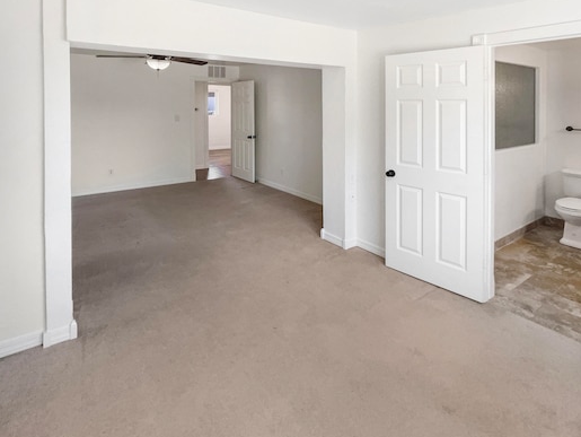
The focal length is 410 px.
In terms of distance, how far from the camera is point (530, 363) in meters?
2.32

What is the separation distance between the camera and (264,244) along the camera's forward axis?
4.43 meters

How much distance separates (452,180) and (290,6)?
1.79 metres

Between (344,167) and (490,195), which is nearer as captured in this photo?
(490,195)

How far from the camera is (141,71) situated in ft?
23.9

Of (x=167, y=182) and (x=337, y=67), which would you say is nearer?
(x=337, y=67)

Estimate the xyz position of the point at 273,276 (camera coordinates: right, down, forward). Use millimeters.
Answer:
(-147, 502, 3603)

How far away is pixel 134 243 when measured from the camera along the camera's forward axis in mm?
4484

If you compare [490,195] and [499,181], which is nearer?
[490,195]

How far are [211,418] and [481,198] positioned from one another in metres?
2.33

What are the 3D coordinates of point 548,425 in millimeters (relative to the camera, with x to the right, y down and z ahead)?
(1165, 930, 1845)

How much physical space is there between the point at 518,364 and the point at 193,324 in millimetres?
2013

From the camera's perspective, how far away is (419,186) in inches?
133

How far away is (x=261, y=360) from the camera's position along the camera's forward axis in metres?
2.39

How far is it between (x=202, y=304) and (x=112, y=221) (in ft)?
9.30

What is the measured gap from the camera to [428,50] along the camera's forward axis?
3.31 m

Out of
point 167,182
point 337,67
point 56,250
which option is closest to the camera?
point 56,250

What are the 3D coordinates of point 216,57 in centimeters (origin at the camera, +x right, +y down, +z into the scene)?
(-56, -122, 309)

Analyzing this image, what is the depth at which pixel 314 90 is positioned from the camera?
615 cm

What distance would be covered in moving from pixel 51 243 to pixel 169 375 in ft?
3.54

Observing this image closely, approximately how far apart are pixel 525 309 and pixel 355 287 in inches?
48.7

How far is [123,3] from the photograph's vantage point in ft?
8.27

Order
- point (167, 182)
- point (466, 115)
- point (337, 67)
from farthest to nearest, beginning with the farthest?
point (167, 182), point (337, 67), point (466, 115)
